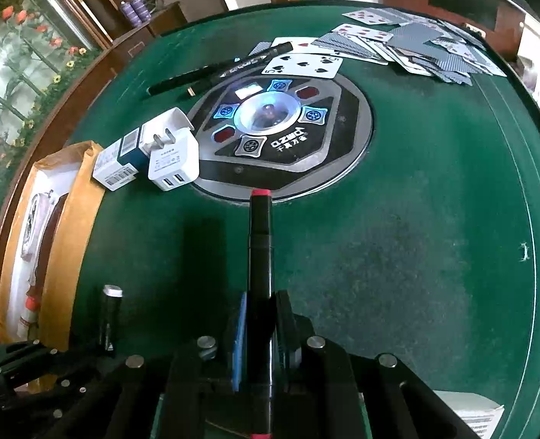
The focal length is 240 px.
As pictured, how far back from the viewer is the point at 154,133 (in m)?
0.197

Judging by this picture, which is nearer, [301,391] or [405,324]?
[301,391]

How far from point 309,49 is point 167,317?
33.7 cm

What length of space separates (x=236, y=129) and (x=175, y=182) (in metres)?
0.076

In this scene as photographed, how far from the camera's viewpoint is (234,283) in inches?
6.04

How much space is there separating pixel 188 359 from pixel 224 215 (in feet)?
0.394

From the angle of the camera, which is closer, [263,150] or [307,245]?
[307,245]

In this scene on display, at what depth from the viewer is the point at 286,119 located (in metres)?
0.201

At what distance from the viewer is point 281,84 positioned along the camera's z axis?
225 millimetres

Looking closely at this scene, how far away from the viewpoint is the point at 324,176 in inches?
6.71

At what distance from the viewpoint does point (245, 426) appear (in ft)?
0.364

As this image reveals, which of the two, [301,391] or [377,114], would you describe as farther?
[377,114]

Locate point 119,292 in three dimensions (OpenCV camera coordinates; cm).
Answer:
(-10.7, 5.0, 13.8)

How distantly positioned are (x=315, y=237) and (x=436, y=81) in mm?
244

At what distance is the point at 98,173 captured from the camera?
194 millimetres

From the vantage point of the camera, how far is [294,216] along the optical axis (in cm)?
16.3

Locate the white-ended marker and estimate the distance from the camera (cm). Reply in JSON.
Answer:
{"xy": [109, 316], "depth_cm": 13.0}

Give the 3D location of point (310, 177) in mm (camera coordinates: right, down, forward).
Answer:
(30, -31, 172)
